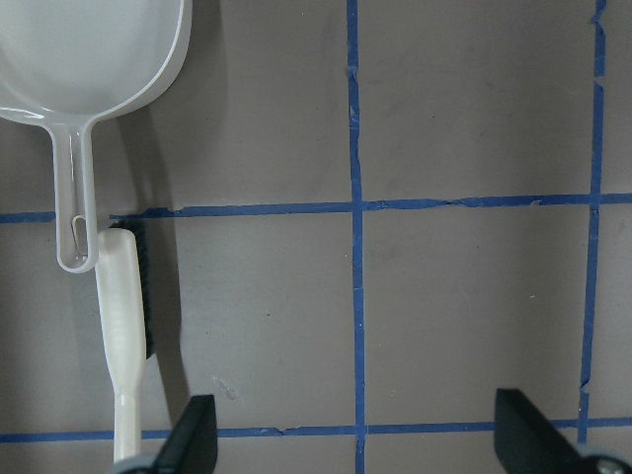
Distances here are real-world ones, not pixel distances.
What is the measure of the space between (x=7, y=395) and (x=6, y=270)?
13.8 centimetres

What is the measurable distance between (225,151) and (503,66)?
28.2 cm

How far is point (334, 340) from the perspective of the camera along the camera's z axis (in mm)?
480

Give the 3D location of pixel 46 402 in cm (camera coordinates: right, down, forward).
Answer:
(-29.2, 17.8, 49.2)

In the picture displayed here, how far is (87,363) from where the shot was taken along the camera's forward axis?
48.6 centimetres

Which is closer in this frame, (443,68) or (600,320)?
(443,68)

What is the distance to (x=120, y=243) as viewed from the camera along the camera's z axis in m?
0.418

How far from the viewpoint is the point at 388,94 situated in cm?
44.7

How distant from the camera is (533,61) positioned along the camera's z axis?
44.2 cm

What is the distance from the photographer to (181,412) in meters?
0.492

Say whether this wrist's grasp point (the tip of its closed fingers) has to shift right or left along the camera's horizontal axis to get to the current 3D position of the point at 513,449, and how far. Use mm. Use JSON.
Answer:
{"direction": "right", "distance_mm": 44}

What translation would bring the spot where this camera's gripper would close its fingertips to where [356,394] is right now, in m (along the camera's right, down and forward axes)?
(0.029, 0.109, 0.327)

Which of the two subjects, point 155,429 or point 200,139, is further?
point 155,429

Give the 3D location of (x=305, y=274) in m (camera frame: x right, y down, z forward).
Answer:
(-0.013, 0.038, 0.471)

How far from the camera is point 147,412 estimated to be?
19.36 inches

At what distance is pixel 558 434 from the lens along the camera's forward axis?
0.381 ft

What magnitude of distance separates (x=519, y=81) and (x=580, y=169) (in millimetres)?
106

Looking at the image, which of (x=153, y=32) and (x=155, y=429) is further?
(x=155, y=429)

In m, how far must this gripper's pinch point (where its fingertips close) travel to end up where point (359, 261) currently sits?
0.312

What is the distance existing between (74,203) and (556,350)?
19.18 inches

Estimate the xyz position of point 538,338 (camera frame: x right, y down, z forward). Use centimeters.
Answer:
(23.0, 10.5, 47.8)

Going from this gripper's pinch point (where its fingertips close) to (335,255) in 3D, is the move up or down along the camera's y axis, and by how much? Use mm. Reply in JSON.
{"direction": "up", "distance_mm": 39}

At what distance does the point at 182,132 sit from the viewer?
0.455 meters

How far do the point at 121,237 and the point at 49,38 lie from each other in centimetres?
21.2

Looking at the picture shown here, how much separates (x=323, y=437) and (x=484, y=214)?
0.951ft
